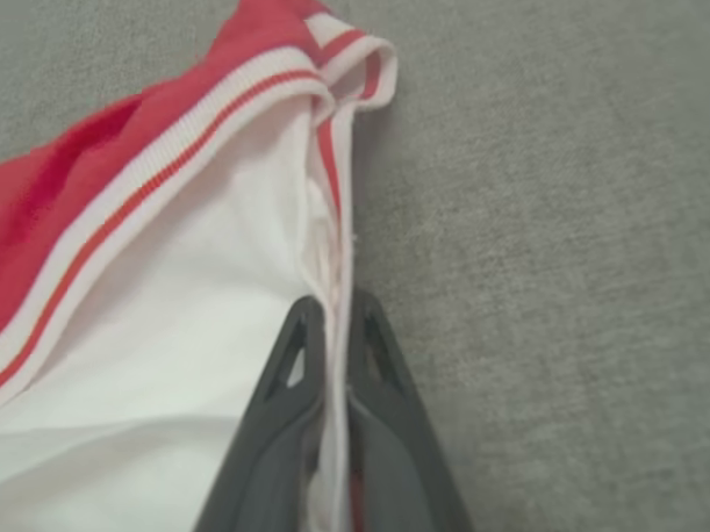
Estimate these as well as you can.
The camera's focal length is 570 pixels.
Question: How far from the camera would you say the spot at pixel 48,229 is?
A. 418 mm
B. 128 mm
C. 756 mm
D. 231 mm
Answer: B.

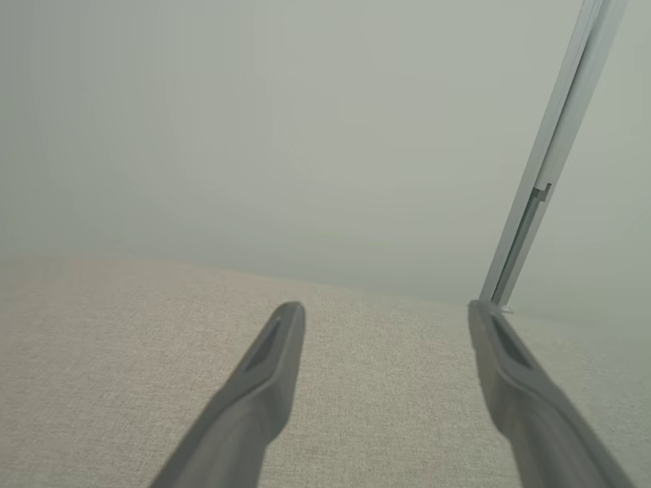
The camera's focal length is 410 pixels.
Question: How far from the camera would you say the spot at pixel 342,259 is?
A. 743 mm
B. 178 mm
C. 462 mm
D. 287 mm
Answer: A.

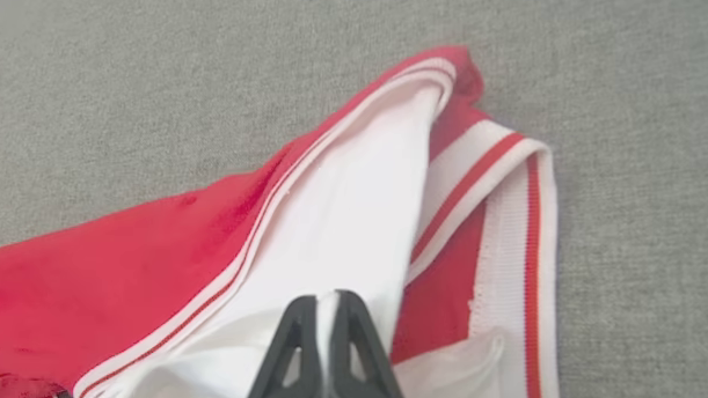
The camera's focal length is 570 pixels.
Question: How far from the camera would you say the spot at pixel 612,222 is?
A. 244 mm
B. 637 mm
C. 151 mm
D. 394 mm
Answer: C.

